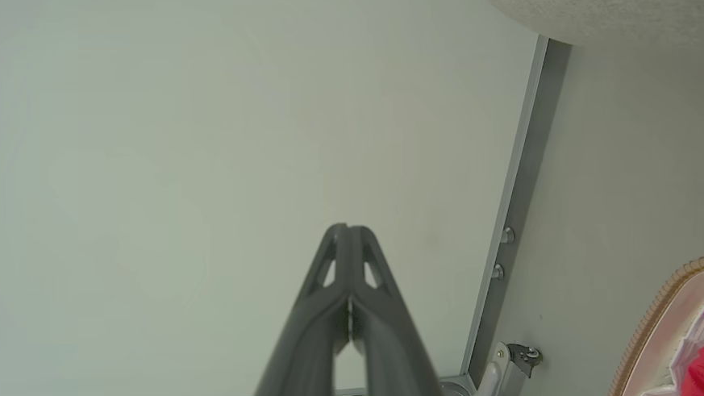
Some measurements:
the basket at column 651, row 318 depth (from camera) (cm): 38.7
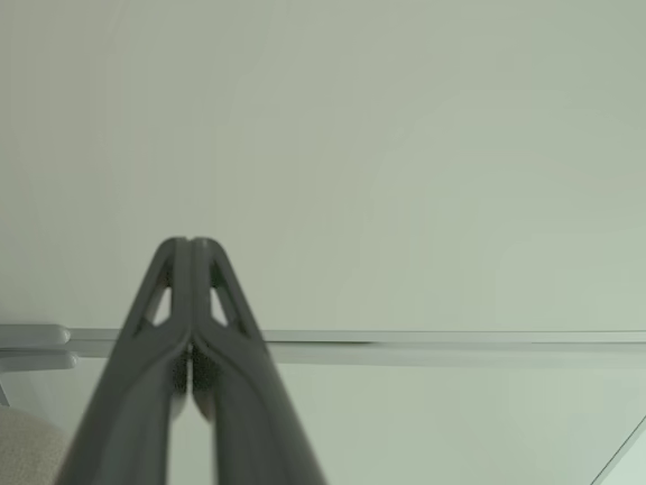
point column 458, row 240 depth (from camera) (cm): 79.0
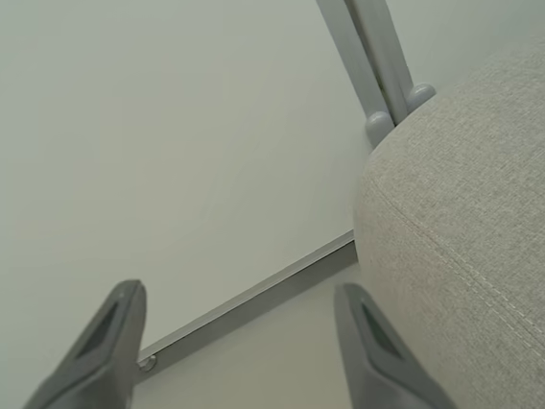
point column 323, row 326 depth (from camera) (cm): 79.5
